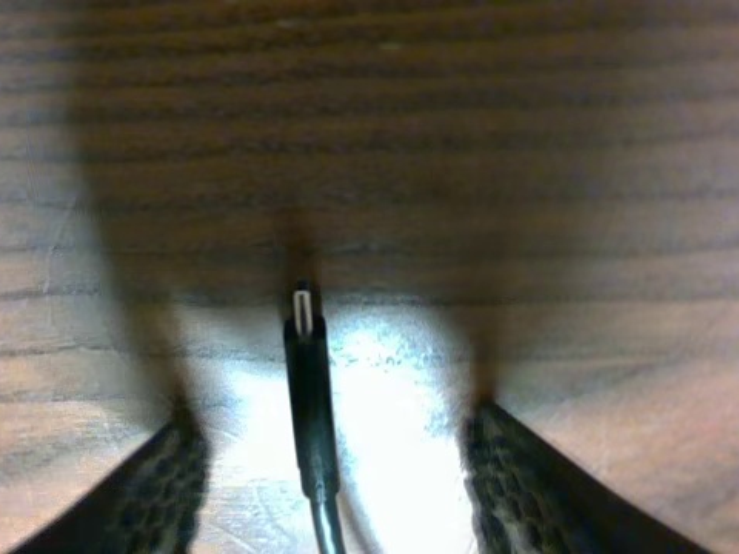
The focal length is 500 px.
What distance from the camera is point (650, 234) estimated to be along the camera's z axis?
85 mm

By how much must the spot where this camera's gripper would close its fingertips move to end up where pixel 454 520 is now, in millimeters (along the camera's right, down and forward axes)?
(29, 20, 20)

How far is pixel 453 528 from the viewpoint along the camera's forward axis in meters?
0.116

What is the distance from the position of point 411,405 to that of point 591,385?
0.113 ft

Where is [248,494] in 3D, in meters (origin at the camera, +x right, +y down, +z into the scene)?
(-0.026, 0.046, 0.104)

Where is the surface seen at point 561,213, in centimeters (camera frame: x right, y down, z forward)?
(3.0, -1.0, 8.2)

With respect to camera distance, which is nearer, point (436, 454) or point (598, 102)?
point (598, 102)

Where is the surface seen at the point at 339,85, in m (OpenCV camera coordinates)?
(-0.004, -0.027, 0.069)

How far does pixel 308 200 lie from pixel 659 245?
58 mm

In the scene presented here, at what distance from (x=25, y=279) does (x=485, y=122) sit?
0.076m

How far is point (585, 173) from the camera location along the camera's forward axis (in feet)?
0.259

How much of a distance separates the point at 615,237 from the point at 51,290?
0.303 feet

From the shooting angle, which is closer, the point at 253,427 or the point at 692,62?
the point at 692,62

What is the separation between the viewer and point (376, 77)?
69mm

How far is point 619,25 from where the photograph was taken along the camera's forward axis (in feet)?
0.227

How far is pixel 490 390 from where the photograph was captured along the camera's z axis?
9.8cm

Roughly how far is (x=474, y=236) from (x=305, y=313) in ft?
0.098

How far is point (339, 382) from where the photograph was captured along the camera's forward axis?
0.303 feet

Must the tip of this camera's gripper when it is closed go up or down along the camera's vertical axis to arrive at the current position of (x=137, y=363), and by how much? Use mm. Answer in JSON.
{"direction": "up", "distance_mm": 19}

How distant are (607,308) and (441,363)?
1.19 inches

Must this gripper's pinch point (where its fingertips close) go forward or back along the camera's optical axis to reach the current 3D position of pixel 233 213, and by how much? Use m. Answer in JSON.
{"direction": "back", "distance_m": 0.019}

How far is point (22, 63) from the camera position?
6.1 centimetres

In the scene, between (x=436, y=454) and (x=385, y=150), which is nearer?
(x=385, y=150)

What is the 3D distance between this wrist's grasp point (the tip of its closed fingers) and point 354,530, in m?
0.029

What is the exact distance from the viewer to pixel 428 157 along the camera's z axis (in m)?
0.075
